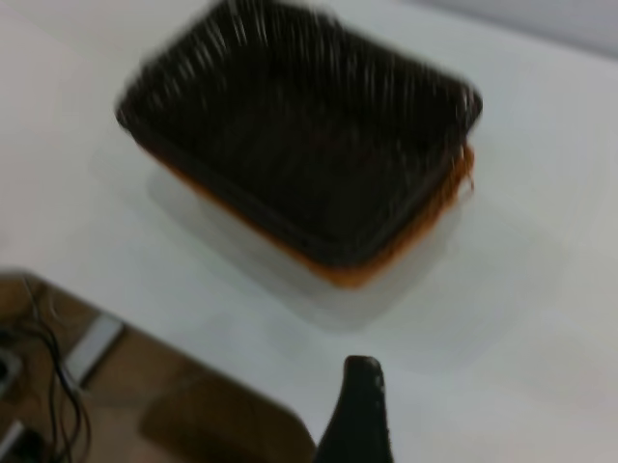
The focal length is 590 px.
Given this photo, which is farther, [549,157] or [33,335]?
[33,335]

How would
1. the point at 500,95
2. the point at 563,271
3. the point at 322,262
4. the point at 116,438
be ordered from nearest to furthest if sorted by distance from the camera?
the point at 322,262, the point at 563,271, the point at 500,95, the point at 116,438

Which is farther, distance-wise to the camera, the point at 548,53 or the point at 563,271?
the point at 548,53

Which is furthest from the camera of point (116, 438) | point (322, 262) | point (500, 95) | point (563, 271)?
point (116, 438)

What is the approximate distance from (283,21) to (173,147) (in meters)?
0.180

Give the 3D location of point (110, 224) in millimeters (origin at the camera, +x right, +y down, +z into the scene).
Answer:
(-201, -13, 613)

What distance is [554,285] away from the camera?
0.542m

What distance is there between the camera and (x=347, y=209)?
0.567 m

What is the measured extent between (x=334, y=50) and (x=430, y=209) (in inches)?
7.51

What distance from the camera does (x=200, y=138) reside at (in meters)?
0.622

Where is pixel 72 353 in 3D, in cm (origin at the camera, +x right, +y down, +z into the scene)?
(-49.8, 25.3, 127.6)

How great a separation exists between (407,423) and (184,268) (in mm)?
255

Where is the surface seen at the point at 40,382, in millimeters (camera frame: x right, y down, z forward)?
(-558, 310, 1256)

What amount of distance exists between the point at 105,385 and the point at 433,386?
92.4 centimetres

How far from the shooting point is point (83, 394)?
4.047 feet

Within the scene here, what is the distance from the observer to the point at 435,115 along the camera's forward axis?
52.0cm

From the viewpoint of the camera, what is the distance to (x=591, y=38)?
700 millimetres

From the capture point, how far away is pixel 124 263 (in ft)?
1.926

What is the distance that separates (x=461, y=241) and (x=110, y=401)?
915mm

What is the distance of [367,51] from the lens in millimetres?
538

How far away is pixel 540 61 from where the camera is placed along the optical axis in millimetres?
688

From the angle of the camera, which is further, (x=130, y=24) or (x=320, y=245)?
(x=130, y=24)

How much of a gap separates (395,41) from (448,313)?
0.364 m
